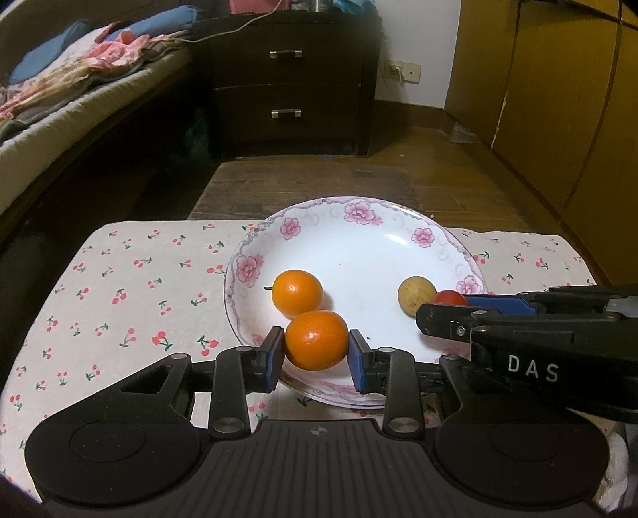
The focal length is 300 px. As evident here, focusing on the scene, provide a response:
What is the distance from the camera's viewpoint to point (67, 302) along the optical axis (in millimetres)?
203

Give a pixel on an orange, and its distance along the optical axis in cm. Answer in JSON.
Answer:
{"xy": [316, 340], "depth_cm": 13.6}

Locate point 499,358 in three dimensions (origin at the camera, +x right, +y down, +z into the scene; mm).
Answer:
(64, 32, 87)

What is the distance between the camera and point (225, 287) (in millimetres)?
188

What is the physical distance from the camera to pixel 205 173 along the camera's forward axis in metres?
0.854

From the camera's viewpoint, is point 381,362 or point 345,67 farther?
point 345,67

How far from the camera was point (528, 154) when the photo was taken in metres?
0.694

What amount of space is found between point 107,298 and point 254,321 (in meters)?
0.147

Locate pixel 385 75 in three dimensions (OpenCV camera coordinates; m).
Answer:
(0.295, -0.846, 1.081)

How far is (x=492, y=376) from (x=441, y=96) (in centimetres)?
144.6

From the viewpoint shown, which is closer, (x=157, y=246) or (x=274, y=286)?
(x=274, y=286)

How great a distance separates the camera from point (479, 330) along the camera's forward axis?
9.7cm

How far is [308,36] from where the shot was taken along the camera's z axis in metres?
0.664

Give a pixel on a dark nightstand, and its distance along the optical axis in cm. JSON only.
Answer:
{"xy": [287, 80], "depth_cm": 76.4}

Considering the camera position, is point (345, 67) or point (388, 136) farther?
point (388, 136)

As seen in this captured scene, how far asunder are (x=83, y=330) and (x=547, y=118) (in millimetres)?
1045

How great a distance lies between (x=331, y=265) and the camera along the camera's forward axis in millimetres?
242

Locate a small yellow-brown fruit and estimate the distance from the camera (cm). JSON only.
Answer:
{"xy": [416, 295], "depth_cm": 19.6}

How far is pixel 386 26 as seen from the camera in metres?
0.909

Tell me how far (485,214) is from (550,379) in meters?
0.859

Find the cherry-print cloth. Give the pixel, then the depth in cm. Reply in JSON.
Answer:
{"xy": [132, 279], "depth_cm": 23.1}
